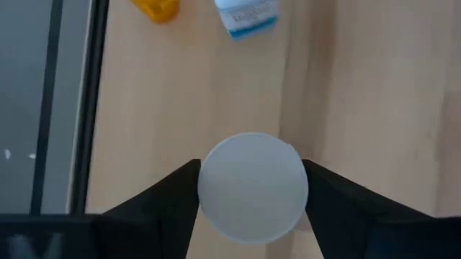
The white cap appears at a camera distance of 8.8 cm.
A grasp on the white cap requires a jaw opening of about 4.2 cm.
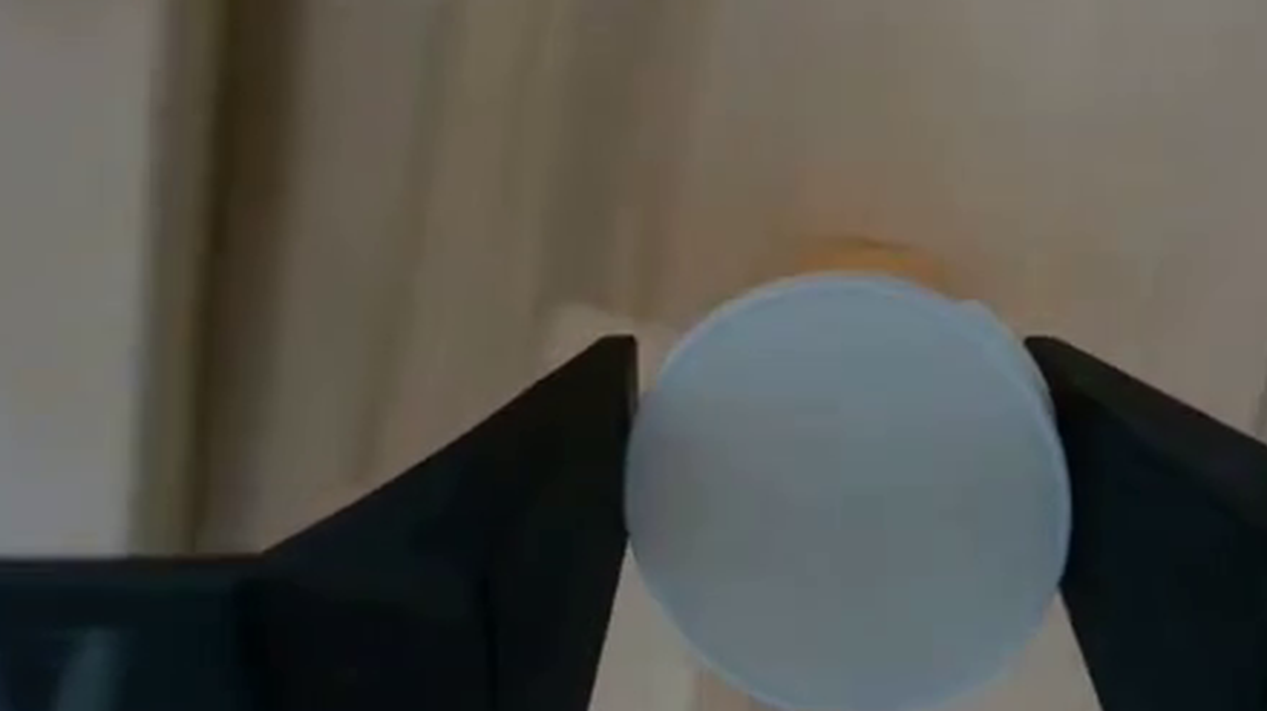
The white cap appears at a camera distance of 8.9 cm.
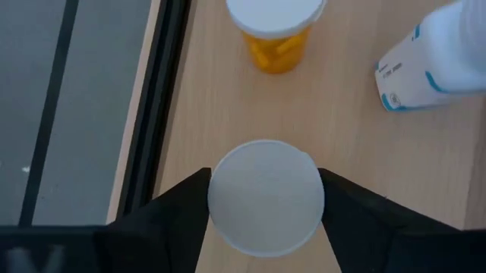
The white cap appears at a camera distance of 8.8 cm.
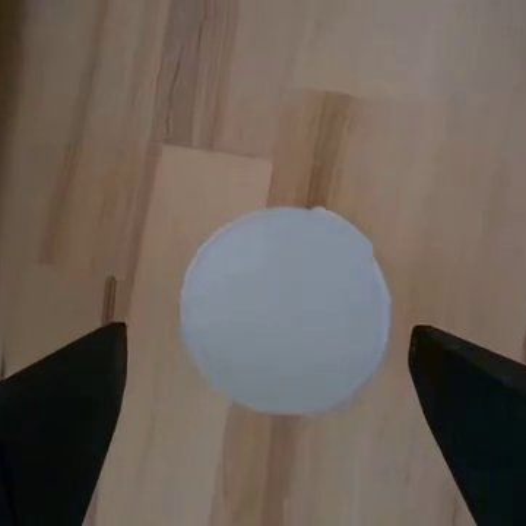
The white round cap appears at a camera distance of 10.1 cm.
